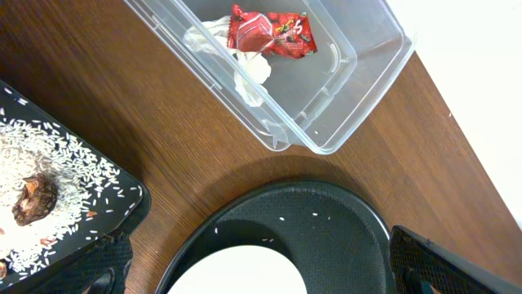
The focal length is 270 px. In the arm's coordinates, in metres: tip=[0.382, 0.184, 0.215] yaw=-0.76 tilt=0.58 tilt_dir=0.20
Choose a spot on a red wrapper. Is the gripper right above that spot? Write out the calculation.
Red wrapper: at (271, 33)
Spot straight below the gripper: (191, 177)
Offset right in the image ≈ 0.082 m
Offset up in the image ≈ 0.166 m
Image right, in the arm's axes = (cos(yaw), sin(yaw)) = (cos(-0.76), sin(-0.76)) = (0.725, -0.689)
Image up, in the arm's axes = (-sin(yaw), cos(yaw)) = (0.689, 0.725)
Move = offset right × image right + offset up × image up = 0.082 × (0.725, -0.689) + 0.166 × (0.689, 0.725) = (0.174, 0.064) m
Goal = tip + move = (0.382, 0.184) + (0.174, 0.064) = (0.556, 0.248) m
Distance to move = √(0.174² + 0.064²) = 0.185 m
Lined up (within 0.02 m)? 0.185 ≥ 0.02, so no
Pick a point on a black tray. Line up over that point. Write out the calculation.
Black tray: at (20, 109)
Spot straight below the gripper: (191, 177)
Offset right in the image ≈ -0.155 m
Offset up in the image ≈ 0.066 m
Image right, in the arm's axes = (cos(yaw), sin(yaw)) = (cos(-0.76), sin(-0.76)) = (0.725, -0.689)
Image up, in the arm's axes = (-sin(yaw), cos(yaw)) = (0.689, 0.725)
Move = offset right × image right + offset up × image up = -0.155 × (0.725, -0.689) + 0.066 × (0.689, 0.725) = (-0.067, 0.155) m
Goal = tip + move = (0.382, 0.184) + (-0.067, 0.155) = (0.315, 0.339) m
Distance to move = √((-0.067)² + 0.155²) = 0.169 m
Lined up before the move (within 0.02 m)? 0.169 ≥ 0.02, so no
